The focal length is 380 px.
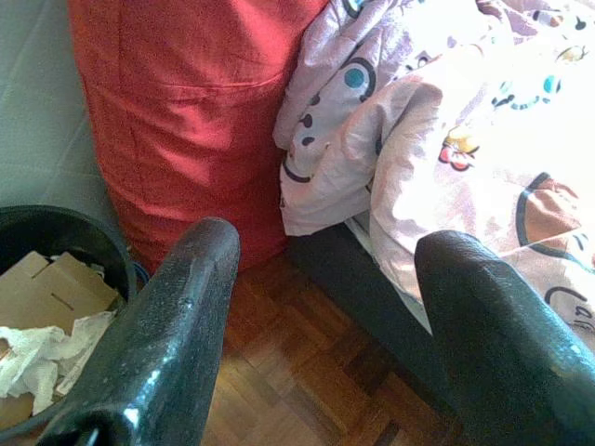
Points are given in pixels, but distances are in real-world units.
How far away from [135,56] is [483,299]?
15.32 inches

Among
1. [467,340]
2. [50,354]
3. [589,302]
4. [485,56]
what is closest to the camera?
[467,340]

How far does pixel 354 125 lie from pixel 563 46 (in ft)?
1.433

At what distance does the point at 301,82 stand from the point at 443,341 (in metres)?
0.509

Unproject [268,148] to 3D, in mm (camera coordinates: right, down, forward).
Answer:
(-51, -122, 621)

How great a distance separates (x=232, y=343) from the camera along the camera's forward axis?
2.524ft

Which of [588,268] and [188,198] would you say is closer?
[588,268]

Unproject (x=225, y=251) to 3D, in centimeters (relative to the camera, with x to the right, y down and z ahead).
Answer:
(-1.7, 0.7, 8.6)

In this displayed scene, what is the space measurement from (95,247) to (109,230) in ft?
0.169

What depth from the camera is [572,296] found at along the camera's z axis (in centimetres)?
35.7

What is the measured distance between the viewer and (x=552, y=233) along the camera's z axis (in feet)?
1.362

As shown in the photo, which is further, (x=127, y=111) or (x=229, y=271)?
(x=127, y=111)

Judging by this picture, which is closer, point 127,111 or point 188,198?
point 127,111

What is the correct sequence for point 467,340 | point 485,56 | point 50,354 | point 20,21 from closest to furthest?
point 467,340 → point 20,21 → point 485,56 → point 50,354

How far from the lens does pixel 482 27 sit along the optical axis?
0.486 m

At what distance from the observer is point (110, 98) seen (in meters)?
0.398

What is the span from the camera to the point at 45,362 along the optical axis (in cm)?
54.6

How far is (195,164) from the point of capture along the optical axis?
1.709 feet

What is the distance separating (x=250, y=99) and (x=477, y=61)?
28.8 centimetres

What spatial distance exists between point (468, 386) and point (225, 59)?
1.345 feet

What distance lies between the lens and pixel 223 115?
487mm

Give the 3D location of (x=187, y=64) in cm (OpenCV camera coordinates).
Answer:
(-11.5, -16.2, 38.4)

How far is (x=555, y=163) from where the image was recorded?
1.566 feet
